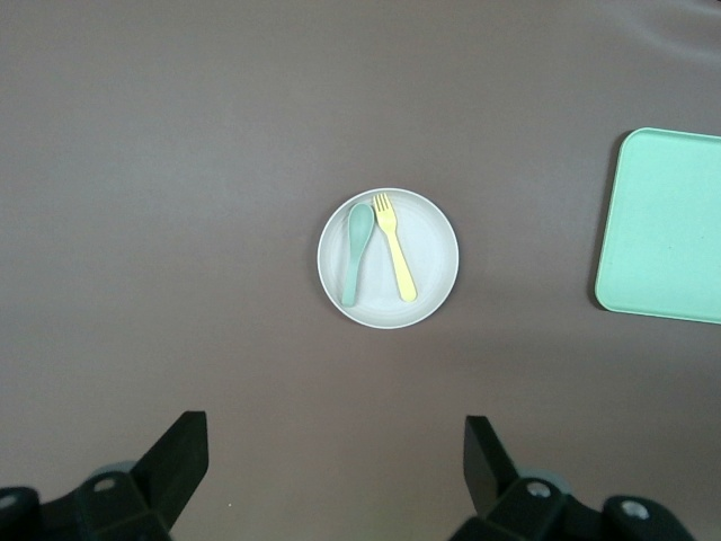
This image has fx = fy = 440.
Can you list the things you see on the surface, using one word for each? Plate, spoon, fork, tray.
Depth of the grey-green spoon at pixel <354, 253> from the viewer? (Unit: m) Maybe 0.625 m.
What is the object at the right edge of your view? A mint-green tray
Estimate the distance between the camera and the point at <639, 32>. (Unit: m) About 0.609 m.
Report the depth value at the yellow fork at pixel <404, 281>. (Unit: m) Maybe 0.632 m.
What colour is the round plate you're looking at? The round plate is white.
